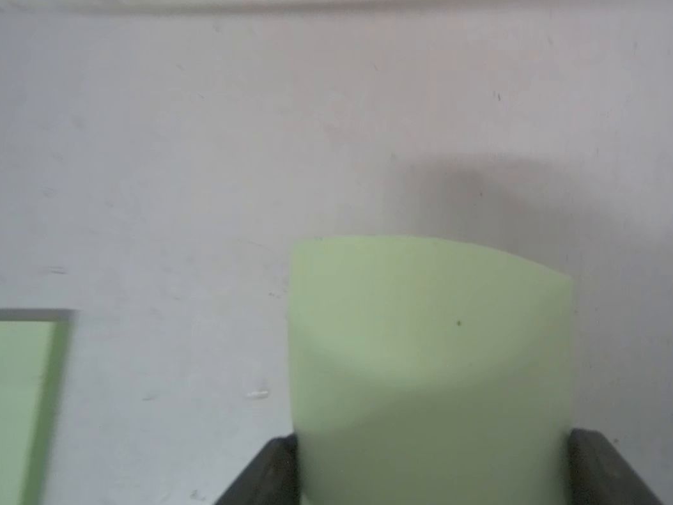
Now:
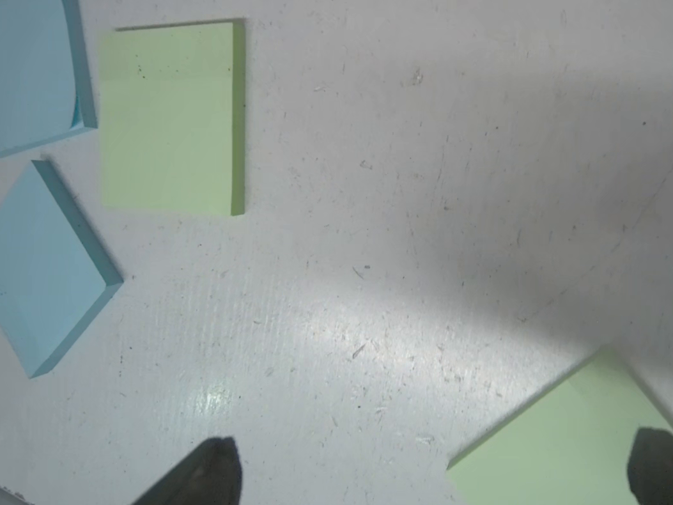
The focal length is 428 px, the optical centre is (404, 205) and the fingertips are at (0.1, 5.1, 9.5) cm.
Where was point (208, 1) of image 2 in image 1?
[32, 288]
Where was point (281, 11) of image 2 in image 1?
[117, 305]
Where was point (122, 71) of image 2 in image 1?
out of view
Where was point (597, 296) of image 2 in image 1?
out of view
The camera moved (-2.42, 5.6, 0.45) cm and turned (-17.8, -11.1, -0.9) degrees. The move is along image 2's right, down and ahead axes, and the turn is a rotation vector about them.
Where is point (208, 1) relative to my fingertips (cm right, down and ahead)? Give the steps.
Match in image 1: (32, 288)
Lens distortion: small, but non-square pixels can throw off triangulation
Depth ≈ 18.8 cm
Right of the camera ≈ -8.7 cm
Down from the camera ≈ -8.4 cm
Offset = (right, down, depth) - fingertips = (-8.7, -8.4, 18.8) - (0.1, 5.1, 9.5) = (-8.8, -13.5, 9.3) cm
Would the fingertips close on that exact spot? no
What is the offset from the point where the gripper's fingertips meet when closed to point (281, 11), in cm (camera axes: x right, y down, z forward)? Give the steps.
Match in image 1: (117, 305)
Lens distortion: small, but non-square pixels can throw off triangulation
Depth ≈ 17.8 cm
Right of the camera ≈ -5.2 cm
Down from the camera ≈ -7.6 cm
Offset = (right, down, depth) - fingertips = (-5.2, -7.6, 17.8) - (0.1, 5.1, 9.5) = (-5.3, -12.7, 8.3) cm
Would the fingertips close on that exact spot? no
